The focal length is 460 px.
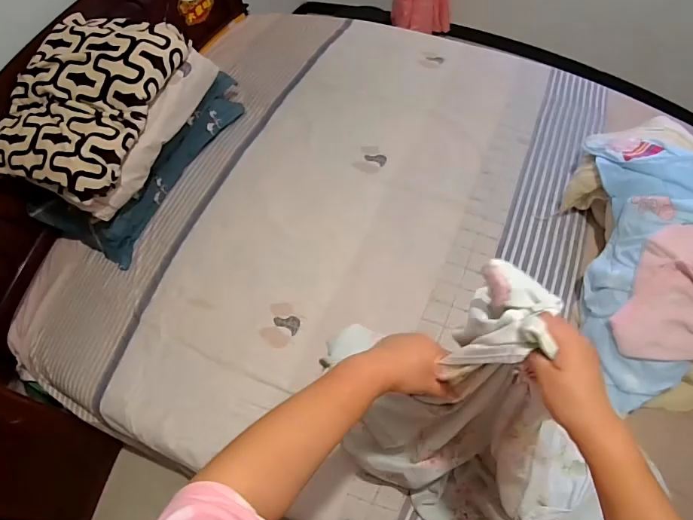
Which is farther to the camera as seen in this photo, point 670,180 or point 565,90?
point 565,90

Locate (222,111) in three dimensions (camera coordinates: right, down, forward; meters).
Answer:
(-0.448, -0.547, 1.576)

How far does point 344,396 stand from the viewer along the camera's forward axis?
452 millimetres

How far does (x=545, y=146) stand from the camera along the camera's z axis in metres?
1.463

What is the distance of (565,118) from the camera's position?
1535 millimetres

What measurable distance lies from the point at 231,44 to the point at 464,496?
191.0 cm

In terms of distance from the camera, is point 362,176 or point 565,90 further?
point 565,90

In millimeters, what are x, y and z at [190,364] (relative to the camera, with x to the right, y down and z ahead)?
(-425, 268, 1182)

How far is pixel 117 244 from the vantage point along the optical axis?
1.350 meters

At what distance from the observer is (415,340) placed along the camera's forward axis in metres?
0.540

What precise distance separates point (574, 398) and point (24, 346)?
1.564 m

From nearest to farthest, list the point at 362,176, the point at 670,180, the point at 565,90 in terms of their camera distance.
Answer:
the point at 670,180, the point at 362,176, the point at 565,90

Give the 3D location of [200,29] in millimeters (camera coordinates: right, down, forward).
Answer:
(-654, -1049, 1817)

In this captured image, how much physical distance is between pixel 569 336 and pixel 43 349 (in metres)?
1.482

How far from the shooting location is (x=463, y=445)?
84.3 centimetres

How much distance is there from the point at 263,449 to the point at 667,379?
39.63 inches

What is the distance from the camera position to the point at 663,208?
0.912 m

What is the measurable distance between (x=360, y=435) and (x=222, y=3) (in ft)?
6.296

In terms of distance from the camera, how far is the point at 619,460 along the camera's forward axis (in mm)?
328

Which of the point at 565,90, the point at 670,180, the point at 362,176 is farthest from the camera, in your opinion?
the point at 565,90

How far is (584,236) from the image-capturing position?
1.247 metres

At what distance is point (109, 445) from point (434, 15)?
2505 millimetres
